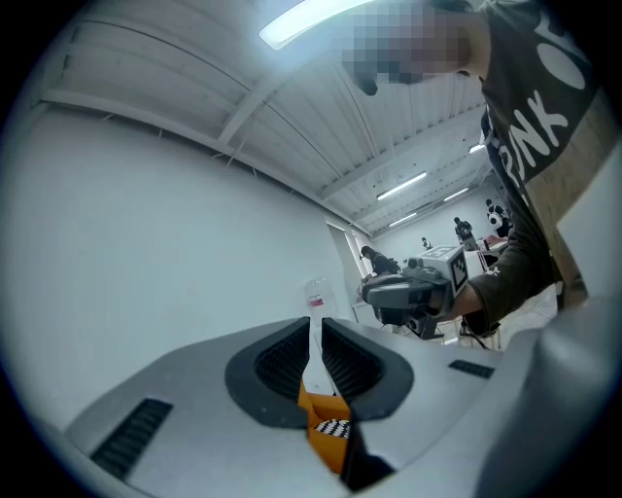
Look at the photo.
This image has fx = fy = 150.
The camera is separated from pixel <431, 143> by 1.93 metres.
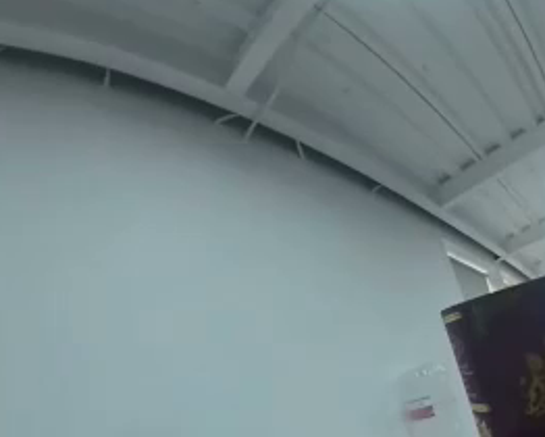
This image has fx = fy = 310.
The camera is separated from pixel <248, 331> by 1.17 metres.
